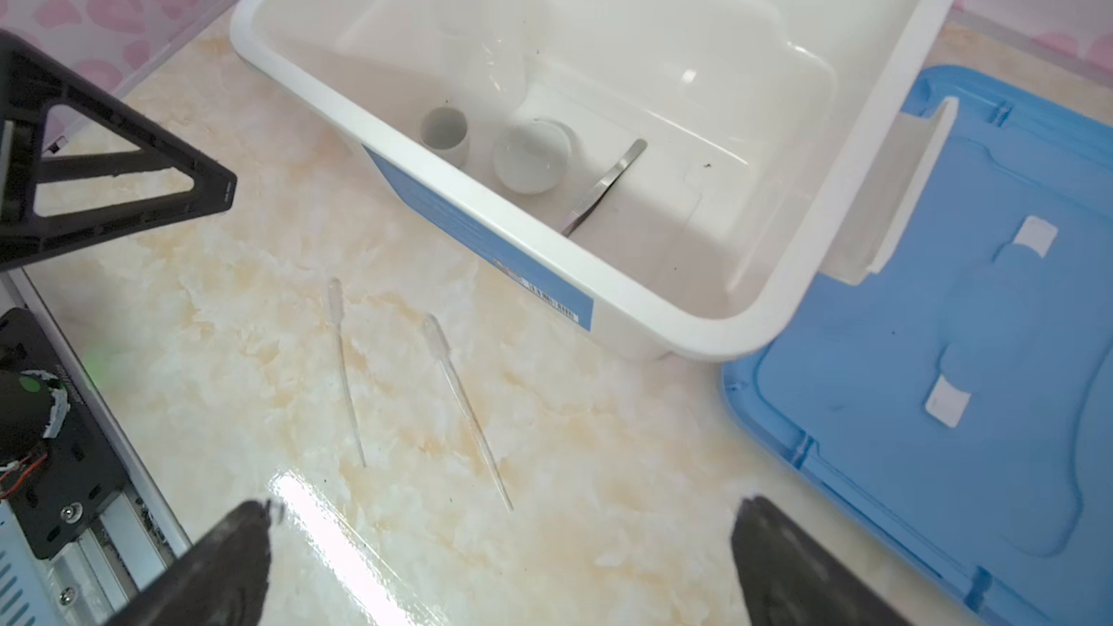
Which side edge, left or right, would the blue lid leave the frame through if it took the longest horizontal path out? left
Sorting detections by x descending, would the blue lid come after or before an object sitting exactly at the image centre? before
